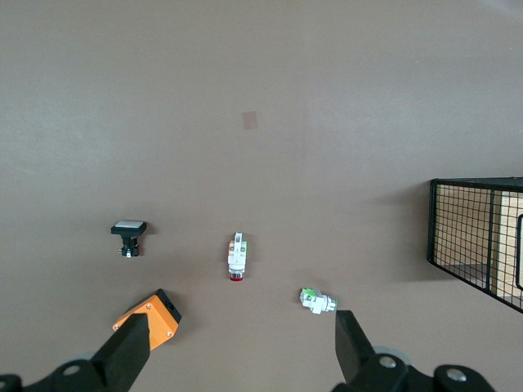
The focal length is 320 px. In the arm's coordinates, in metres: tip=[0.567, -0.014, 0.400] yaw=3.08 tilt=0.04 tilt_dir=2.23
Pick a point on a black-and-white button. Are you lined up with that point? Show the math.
Black-and-white button: pixel (129, 238)
Going straight down, the gripper lands at: (252, 207)
Offset right in the picture ≈ -0.213 m
Offset up in the picture ≈ -0.045 m
Picture right, in the arm's axes = (cos(yaw), sin(yaw)) = (cos(3.08), sin(3.08)) = (-0.998, 0.062)
Picture up, in the arm's axes = (-sin(yaw), cos(yaw)) = (-0.062, -0.998)
Move = offset right · picture right + offset up · picture up = -0.213 · (-0.998, 0.062) + (-0.045) · (-0.062, -0.998) = (0.215, 0.032) m
New position = tip + move = (0.567, -0.014) + (0.215, 0.032) = (0.782, 0.018) m
Distance to move = √(0.215² + 0.032²) = 0.217 m
Lined up (within 0.02 m)? 0.217 ≥ 0.02, so no
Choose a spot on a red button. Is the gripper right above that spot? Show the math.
Red button: pixel (237, 256)
Going straight down, the gripper lands at: (252, 207)
Offset right in the picture ≈ -0.027 m
Offset up in the picture ≈ -0.080 m
Picture right, in the arm's axes = (cos(yaw), sin(yaw)) = (cos(3.08), sin(3.08)) = (-0.998, 0.062)
Picture up, in the arm's axes = (-sin(yaw), cos(yaw)) = (-0.062, -0.998)
Move = offset right · picture right + offset up · picture up = -0.027 · (-0.998, 0.062) + (-0.080) · (-0.062, -0.998) = (0.032, 0.078) m
New position = tip + move = (0.567, -0.014) + (0.032, 0.078) = (0.599, 0.064) m
Distance to move = √(0.032² + 0.078²) = 0.084 m
Lined up (within 0.02 m)? 0.084 ≥ 0.02, so no
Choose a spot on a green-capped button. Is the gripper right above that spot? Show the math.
Green-capped button: pixel (317, 300)
Going straight down, the gripper lands at: (252, 207)
Offset right in the picture ≈ 0.111 m
Offset up in the picture ≈ -0.164 m
Picture right, in the arm's axes = (cos(yaw), sin(yaw)) = (cos(3.08), sin(3.08)) = (-0.998, 0.062)
Picture up, in the arm's axes = (-sin(yaw), cos(yaw)) = (-0.062, -0.998)
Move = offset right · picture right + offset up · picture up = 0.111 · (-0.998, 0.062) + (-0.164) · (-0.062, -0.998) = (-0.101, 0.171) m
New position = tip + move = (0.567, -0.014) + (-0.101, 0.171) = (0.466, 0.157) m
Distance to move = √((-0.101)² + 0.171²) = 0.199 m
Lined up (within 0.02 m)? 0.199 ≥ 0.02, so no
